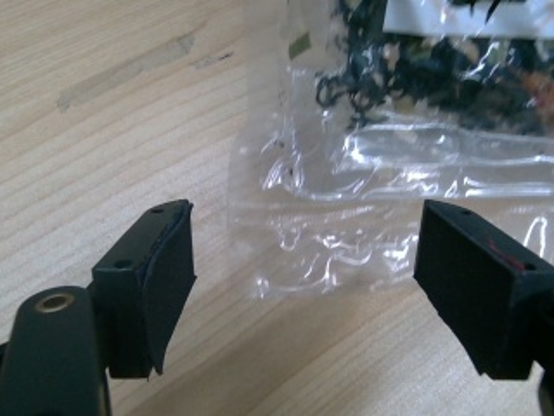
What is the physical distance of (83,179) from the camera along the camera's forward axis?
0.136 m

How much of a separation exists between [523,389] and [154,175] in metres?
0.142

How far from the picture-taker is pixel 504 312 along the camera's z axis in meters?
0.066

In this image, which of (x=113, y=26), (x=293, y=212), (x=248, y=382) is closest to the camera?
(x=248, y=382)

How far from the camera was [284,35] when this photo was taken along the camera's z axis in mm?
168

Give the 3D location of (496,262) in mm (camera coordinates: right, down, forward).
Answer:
(40, 10, 69)

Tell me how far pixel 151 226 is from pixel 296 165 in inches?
2.95

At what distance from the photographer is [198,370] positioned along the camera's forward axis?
0.379 ft

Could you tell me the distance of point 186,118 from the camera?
0.148 meters

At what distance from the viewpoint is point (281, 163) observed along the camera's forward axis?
0.472ft

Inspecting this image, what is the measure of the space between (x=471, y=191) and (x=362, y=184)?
0.039 metres

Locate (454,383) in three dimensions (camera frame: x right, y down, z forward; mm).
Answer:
(57, 56, 120)

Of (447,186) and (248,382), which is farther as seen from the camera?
(447,186)

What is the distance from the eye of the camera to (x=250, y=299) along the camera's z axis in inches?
4.91

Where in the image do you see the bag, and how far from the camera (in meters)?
[386,215], 0.140 meters

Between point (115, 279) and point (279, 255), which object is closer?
point (115, 279)

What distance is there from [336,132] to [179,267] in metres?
0.087

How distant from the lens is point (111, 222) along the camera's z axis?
0.428 ft
